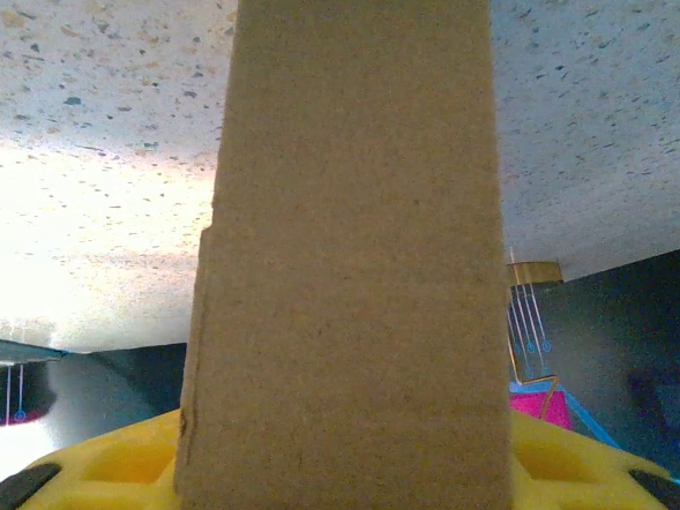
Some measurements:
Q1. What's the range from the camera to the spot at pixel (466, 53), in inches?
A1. Approx. 3in

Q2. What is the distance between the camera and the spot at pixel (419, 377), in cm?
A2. Approx. 6cm

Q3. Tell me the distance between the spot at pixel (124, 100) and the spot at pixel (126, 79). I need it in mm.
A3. Approx. 9mm

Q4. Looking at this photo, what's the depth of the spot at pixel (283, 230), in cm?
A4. Approx. 6cm

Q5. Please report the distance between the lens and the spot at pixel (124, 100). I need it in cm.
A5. Approx. 11cm

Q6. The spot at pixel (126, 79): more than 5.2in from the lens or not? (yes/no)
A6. No

